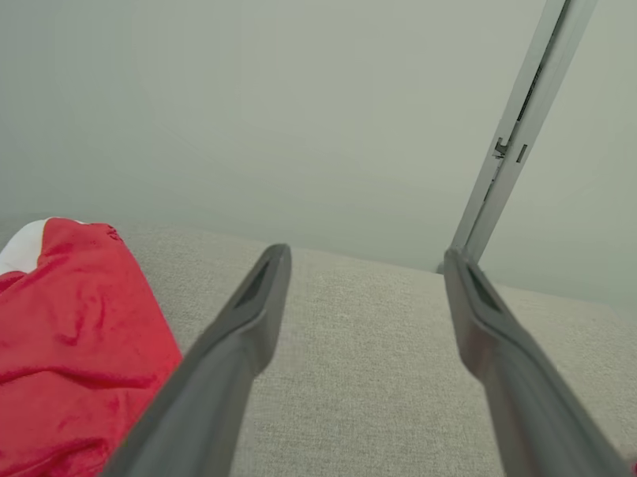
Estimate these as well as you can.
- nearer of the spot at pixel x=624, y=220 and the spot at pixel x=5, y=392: the spot at pixel x=5, y=392
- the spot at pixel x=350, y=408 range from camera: 24.6 centimetres
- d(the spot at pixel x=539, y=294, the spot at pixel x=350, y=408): 34.7 centimetres
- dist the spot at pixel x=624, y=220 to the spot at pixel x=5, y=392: 91.4 centimetres
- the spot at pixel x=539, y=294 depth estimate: 46.9 centimetres
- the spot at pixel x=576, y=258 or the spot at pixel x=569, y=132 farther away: the spot at pixel x=576, y=258
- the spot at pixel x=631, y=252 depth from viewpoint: 72.8 centimetres
